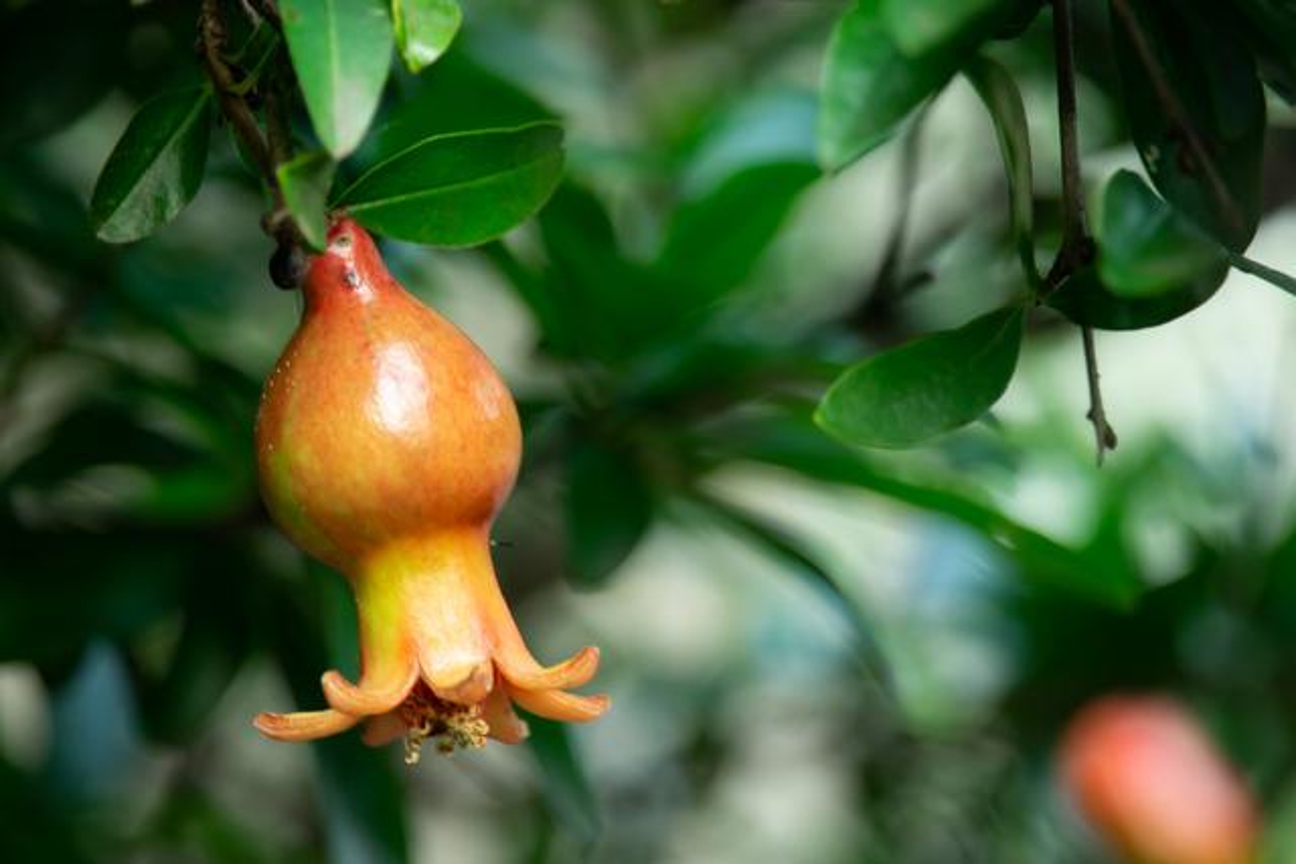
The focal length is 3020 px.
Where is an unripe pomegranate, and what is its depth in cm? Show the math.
Pixel: (401, 510)
Edge pixels: (333, 227), (462, 745)
Size in pixels = sqrt((462 - 333)**2 + (745 - 227)**2) = 534 px
Real size ~ 6.4 cm
Distance from the camera = focal length * real size / size in pixels = 3020 * 6.4 / 534 = 36.2 cm
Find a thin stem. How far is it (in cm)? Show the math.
Pixel: (1096, 399)
Edge pixels: (1084, 326), (1100, 464)
Size in pixels = sqrt((1100 - 1084)**2 + (464 - 326)**2) = 139 px
Real size ~ 1.8 cm
Distance from the camera = focal length * real size / size in pixels = 3020 * 1.8 / 139 = 39.1 cm
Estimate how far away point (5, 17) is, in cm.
48.8
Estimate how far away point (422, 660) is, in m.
0.365
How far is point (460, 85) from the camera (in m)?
0.477
